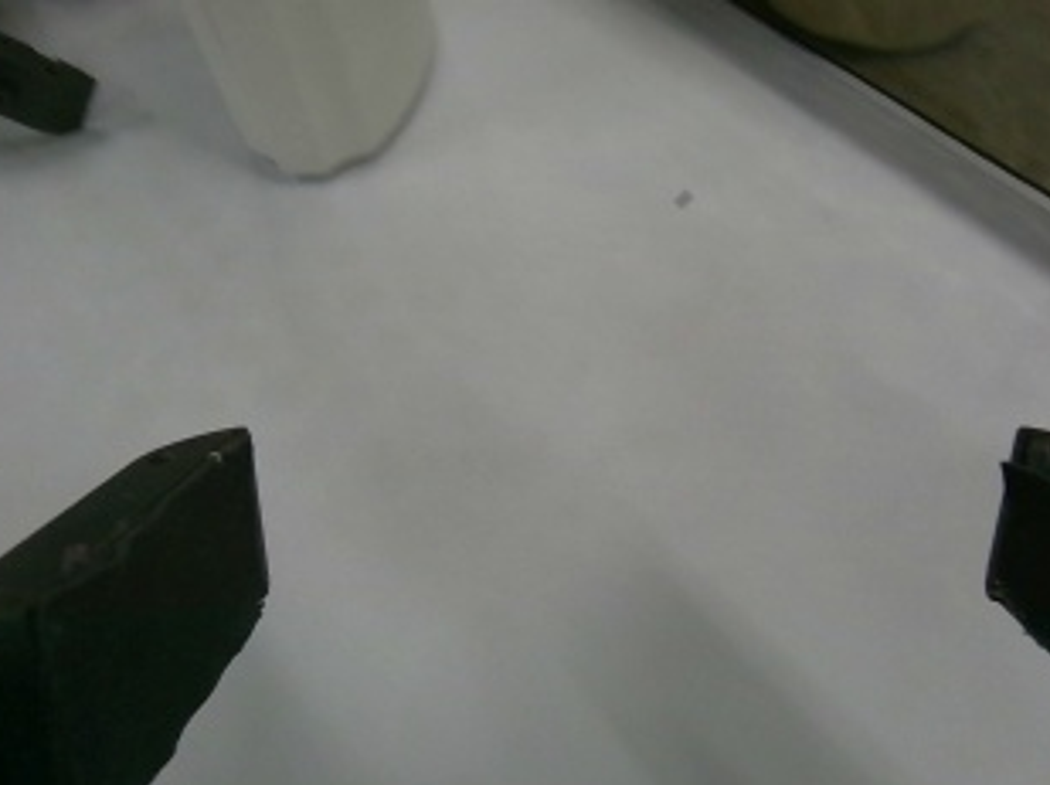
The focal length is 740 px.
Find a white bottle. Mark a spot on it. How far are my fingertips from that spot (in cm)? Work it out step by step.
Where the fingertips would meet: pixel (617, 450), depth ≈ 11.2 cm
White bottle: pixel (317, 59), depth ≈ 19.3 cm
Forward = object depth - fingertip depth = 19.3 - 11.2 = 8.1 cm
Right of the fingertips ≈ -7.2 cm
Down from the fingertips ≈ -9.8 cm
Distance = √(forward² + right² + down²) = √(8.1² + (-7.2)² + (-9.8)²) = 14.6 cm
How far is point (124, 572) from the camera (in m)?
0.06
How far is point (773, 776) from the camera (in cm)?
13.6
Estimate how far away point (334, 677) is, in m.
0.15
